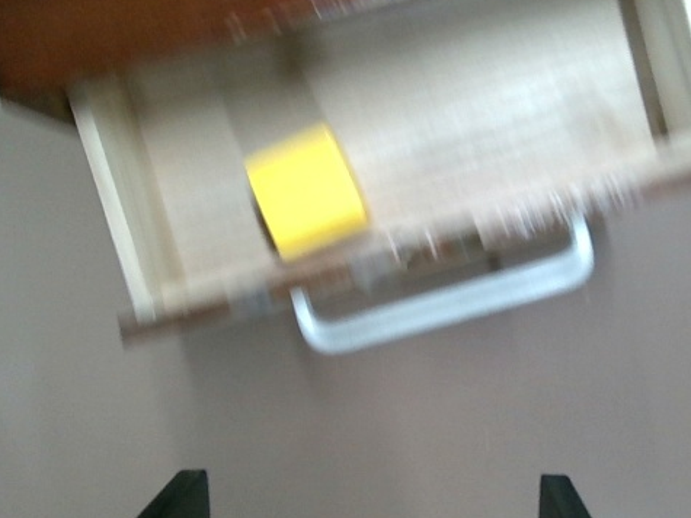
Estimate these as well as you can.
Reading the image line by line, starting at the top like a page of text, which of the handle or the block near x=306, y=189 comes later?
the handle
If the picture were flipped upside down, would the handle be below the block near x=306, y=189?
no
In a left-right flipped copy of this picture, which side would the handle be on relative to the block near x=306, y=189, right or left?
left
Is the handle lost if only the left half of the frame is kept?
yes
